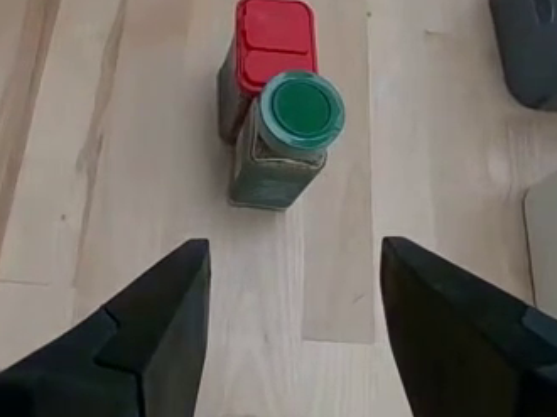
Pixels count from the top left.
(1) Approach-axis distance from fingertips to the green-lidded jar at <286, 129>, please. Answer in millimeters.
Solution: 164
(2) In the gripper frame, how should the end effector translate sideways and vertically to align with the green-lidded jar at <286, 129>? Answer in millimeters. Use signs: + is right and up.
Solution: [11, -22]
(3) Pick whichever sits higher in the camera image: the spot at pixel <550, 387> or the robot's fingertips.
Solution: the robot's fingertips
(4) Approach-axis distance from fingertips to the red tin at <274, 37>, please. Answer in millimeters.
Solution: 229
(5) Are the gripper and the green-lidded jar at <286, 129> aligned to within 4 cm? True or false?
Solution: true
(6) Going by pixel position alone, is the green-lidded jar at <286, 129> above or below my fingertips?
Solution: above
